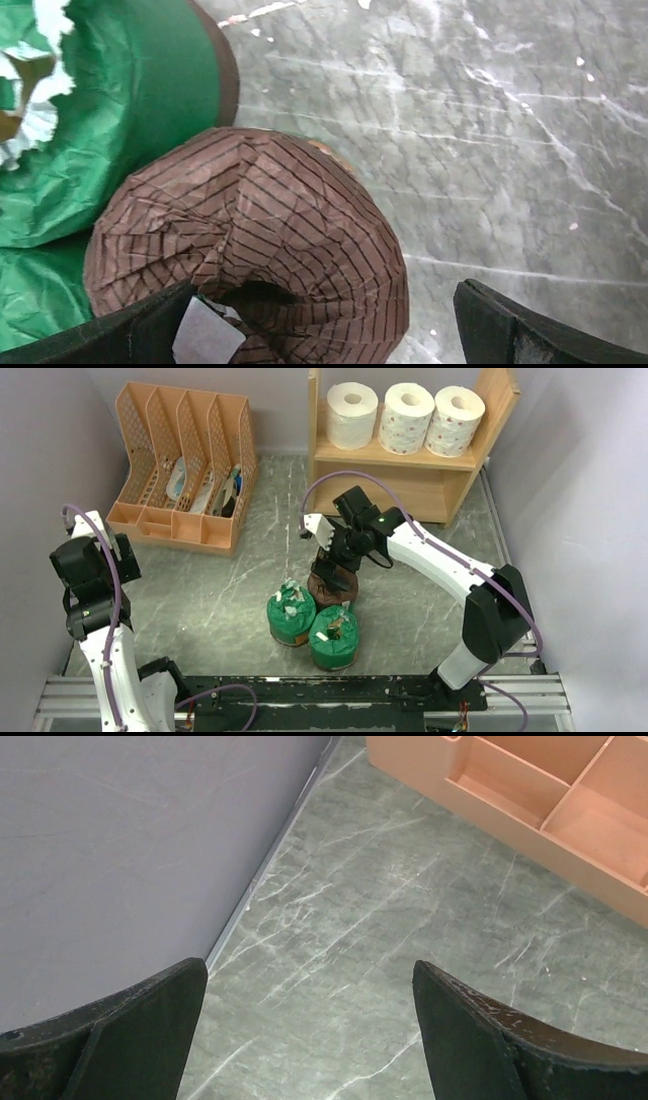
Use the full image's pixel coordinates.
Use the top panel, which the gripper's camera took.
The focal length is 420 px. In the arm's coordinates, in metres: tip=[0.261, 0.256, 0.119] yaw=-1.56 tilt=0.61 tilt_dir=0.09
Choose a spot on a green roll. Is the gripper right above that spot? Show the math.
Green roll: pixel (95, 112)
Where the gripper would land: (338, 282)
Offset right in the picture ≈ -0.071 m
Offset up in the picture ≈ 0.058 m
Picture right, in the arm's axes = (cos(yaw), sin(yaw)) = (cos(-1.56), sin(-1.56)) = (0.011, -1.000)
Picture up, in the arm's axes = (-sin(yaw), cos(yaw)) = (1.000, 0.011)
Move = offset right * picture right + offset up * picture up = -0.071 * (0.011, -1.000) + 0.058 * (1.000, 0.011) = (0.057, 0.072) m
Target = tip + move = (0.261, 0.256) + (0.057, 0.072) = (0.318, 0.328) m
Length of the move = sqrt(0.057^2 + 0.072^2) = 0.092 m
Lined up (within 0.02 m)? 0.092 >= 0.02, so no
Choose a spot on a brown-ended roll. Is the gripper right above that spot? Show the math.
Brown-ended roll: pixel (253, 302)
Where the gripper would land: (338, 282)
Offset right in the picture ≈ -0.029 m
Offset up in the picture ≈ -0.006 m
Picture right, in the arm's axes = (cos(yaw), sin(yaw)) = (cos(-1.56), sin(-1.56)) = (0.011, -1.000)
Picture up, in the arm's axes = (-sin(yaw), cos(yaw)) = (1.000, 0.011)
Move = offset right * picture right + offset up * picture up = -0.029 * (0.011, -1.000) + (-0.006) * (1.000, 0.011) = (-0.006, 0.029) m
Target = tip + move = (0.261, 0.256) + (-0.006, 0.029) = (0.255, 0.285) m
Length of the move = sqrt((-0.006)^2 + 0.029^2) = 0.030 m
Lined up (within 0.02 m)? 0.030 >= 0.02, so no
